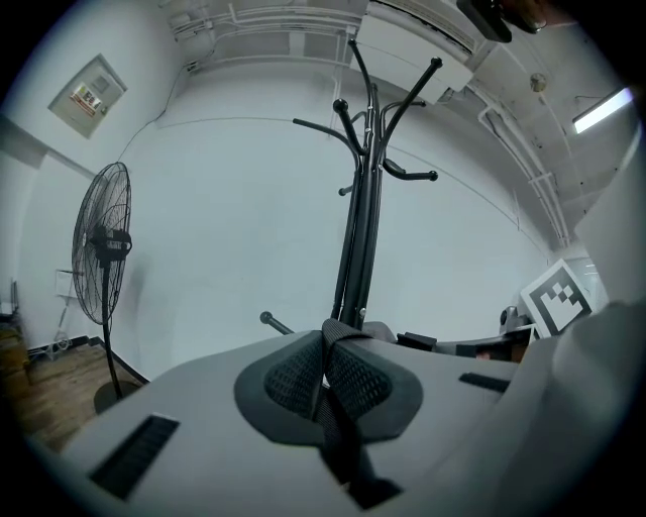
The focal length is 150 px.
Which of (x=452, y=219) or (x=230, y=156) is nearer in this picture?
(x=230, y=156)

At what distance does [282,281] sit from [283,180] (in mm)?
584

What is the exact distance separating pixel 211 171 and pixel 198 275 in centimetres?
66.0

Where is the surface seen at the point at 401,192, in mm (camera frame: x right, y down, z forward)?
(534, -442, 930)

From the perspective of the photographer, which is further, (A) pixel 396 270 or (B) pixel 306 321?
(A) pixel 396 270

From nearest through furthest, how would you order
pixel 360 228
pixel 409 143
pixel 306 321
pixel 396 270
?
pixel 360 228, pixel 306 321, pixel 396 270, pixel 409 143

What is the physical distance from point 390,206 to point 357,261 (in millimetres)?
840

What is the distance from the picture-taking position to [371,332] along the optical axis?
28.3 cm

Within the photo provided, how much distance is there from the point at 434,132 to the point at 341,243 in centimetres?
157.6

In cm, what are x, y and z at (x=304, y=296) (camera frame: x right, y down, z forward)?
(-9.7, 20.6, 78.0)

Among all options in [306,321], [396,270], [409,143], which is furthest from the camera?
[409,143]

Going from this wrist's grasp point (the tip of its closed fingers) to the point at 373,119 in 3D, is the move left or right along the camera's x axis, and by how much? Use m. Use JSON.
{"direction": "right", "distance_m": 0.107}

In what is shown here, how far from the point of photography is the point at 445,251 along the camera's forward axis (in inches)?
36.98

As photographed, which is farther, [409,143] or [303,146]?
[409,143]

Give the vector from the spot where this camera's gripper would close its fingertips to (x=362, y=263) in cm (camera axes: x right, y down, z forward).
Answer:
(5.4, -4.4, 12.1)

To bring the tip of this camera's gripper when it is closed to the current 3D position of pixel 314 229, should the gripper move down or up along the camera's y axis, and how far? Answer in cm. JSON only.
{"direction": "up", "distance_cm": 20.2}

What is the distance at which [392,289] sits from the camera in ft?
2.81

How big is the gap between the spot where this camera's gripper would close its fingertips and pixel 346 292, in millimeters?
120

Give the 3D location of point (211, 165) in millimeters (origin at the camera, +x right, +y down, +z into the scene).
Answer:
(-732, -605, 782)

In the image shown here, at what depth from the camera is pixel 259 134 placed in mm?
845

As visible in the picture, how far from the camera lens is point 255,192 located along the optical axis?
804mm

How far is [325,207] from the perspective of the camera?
84.4 centimetres

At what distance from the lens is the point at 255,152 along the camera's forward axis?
2.718ft

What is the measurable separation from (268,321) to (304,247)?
1.911 feet

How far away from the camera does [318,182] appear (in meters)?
0.86

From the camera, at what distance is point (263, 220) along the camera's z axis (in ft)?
2.60

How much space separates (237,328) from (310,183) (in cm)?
92.0
